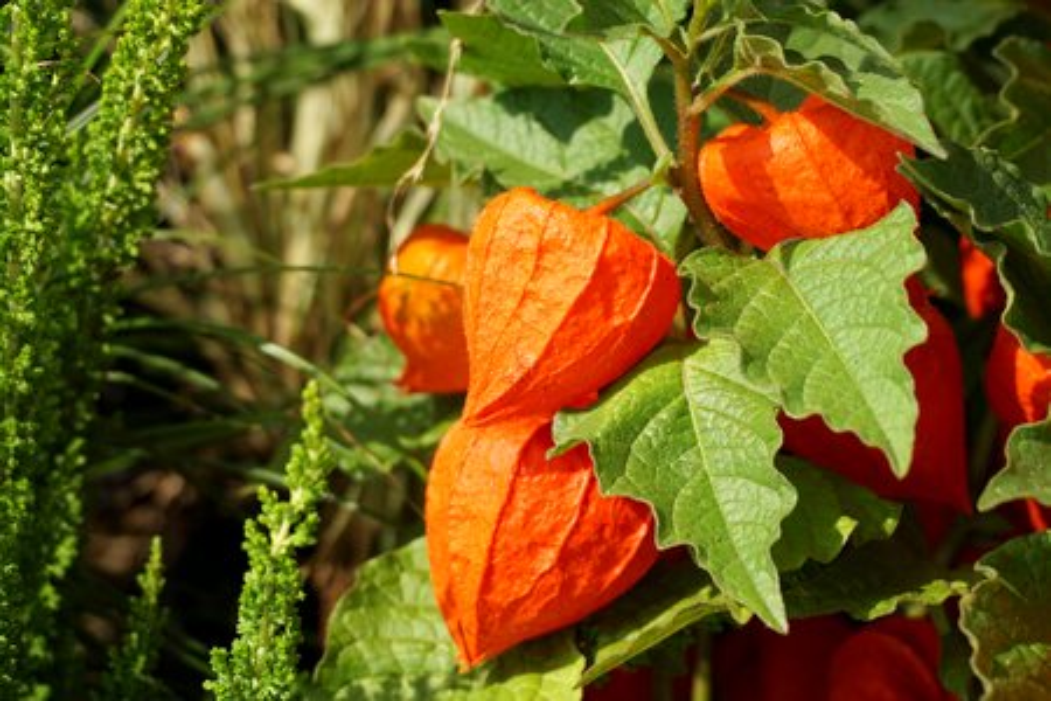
> What's the camera depth reading for the plant stem @ (690, 150)? Use a full sentence.
The distance between the lens and the plant stem @ (690, 150) is 22.6 inches.
> Compute the depth of the green leaf @ (697, 463) in camera coordinates. Use a full sentence.
The camera sees the green leaf @ (697, 463) at a depth of 21.7 inches.
> Is the camera more than 11 inches away from the ribbed orange husk @ (524, 536)? Reply YES or NO.
YES
> depth of point (1003, 559)
Use a full sentence.
In this image, the depth of point (1003, 559) is roughly 22.2 inches.
> Is the separation between point (865, 578) and the camera under 10 inches? Reply YES or NO.
NO
> Give me the range from the camera to point (561, 590). Use a full sentence.
Seen from the camera, point (561, 590) lies at a depth of 22.6 inches.
> what depth is point (1017, 386) at
Use a full sentence.
From the look of it, point (1017, 386) is 23.2 inches from the camera.
